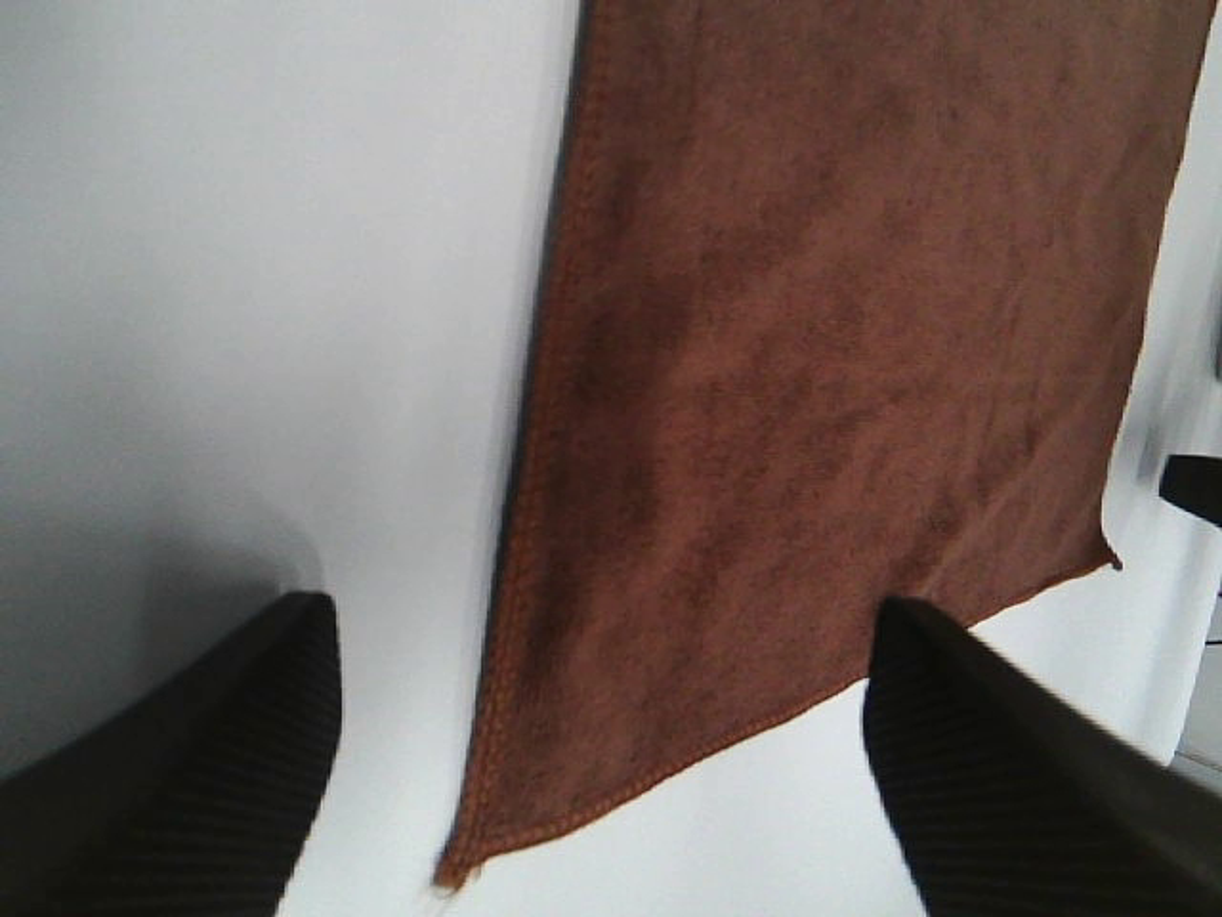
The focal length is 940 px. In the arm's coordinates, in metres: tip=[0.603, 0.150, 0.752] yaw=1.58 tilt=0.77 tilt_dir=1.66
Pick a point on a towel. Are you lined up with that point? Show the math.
Towel: at (841, 383)
Where the gripper would land if lowered vertically: (465, 582)
Error right in the image ~ 0.104 m
Error up in the image ~ 0.012 m
Image right, in the arm's axes = (cos(yaw), sin(yaw)) = (cos(1.58), sin(1.58)) = (-0.009, 1.000)
Image up, in the arm's axes = (-sin(yaw), cos(yaw)) = (-1.000, -0.009)
Move = error right * image right + error up * image up = 0.104 * (-0.009, 1.000) + 0.012 * (-1.000, -0.009) = (-0.013, 0.104) m
Goal = tip + move = (0.603, 0.150) + (-0.013, 0.104) = (0.590, 0.254) m
Distance to move = sqrt((-0.013)**2 + 0.104**2) = 0.105 m
Lined up (within 0.02 m)? 0.105 >= 0.02, so no
